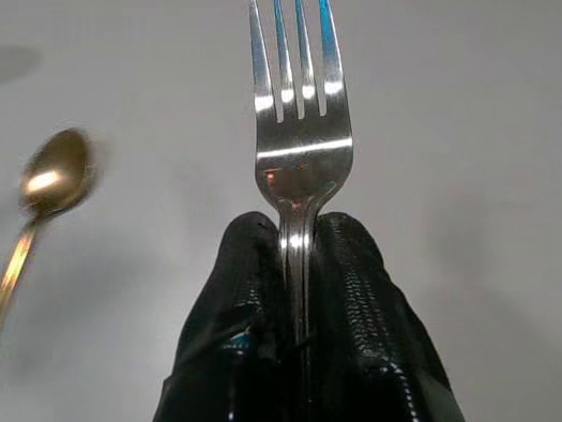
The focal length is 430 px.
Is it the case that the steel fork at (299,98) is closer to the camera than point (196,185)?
Yep.
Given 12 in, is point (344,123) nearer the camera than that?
Yep.
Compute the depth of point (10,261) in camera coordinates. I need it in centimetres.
22.1 cm.
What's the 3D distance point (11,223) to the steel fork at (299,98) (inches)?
7.9 in.
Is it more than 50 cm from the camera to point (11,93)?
Nope.
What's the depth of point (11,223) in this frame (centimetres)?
24.0 cm.
